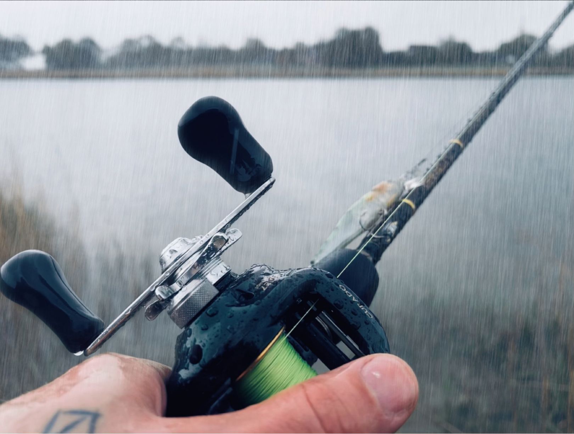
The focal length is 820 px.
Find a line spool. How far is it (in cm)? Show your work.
Position in the image: (273, 372)
Edges: (237, 397), (298, 353)
Apparent span = sqrt((298 - 237)^2 + (397 - 353)^2) = 75 px
Actual span: about 2.6 cm
Depth = focal length * actual span / apparent span = 820 * 2.6 / 75 = 28.4 cm
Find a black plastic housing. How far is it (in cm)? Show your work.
Position in the image: (258, 327)
Edges: (169, 381), (354, 294)
Apparent span = sqrt((354 - 169)^2 + (381 - 294)^2) = 204 px
Actual span: about 6.9 cm
Depth = focal length * actual span / apparent span = 820 * 6.9 / 204 = 27.7 cm
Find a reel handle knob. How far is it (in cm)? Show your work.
Position in the image: (224, 143)
Edges: (190, 107), (262, 182)
Apparent span = sqrt((262 - 190)^2 + (182 - 107)^2) = 104 px
Actual span: about 3.8 cm
Depth = focal length * actual span / apparent span = 820 * 3.8 / 104 = 30.0 cm
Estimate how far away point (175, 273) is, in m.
0.28
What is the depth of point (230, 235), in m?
0.29
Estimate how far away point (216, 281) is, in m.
0.28
